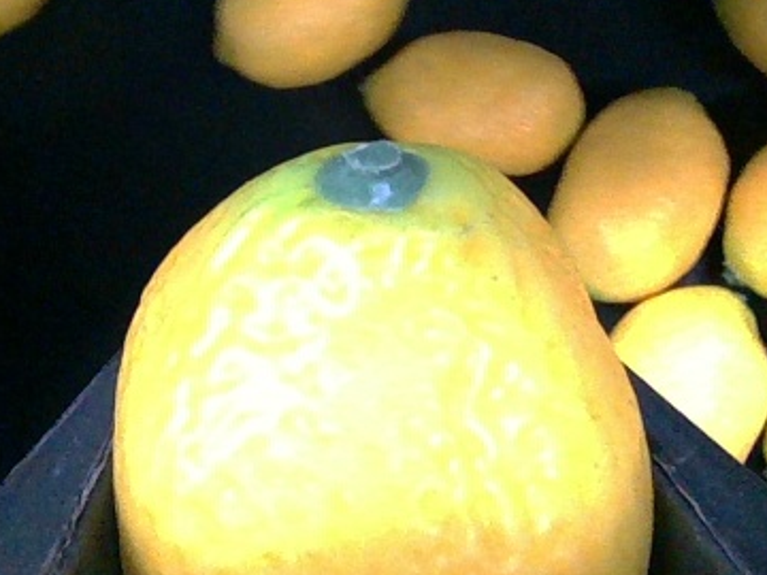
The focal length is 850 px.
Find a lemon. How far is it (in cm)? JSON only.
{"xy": [380, 409], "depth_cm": 6.6}
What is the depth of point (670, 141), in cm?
29.1
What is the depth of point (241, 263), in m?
0.075
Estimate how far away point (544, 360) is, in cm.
6.9
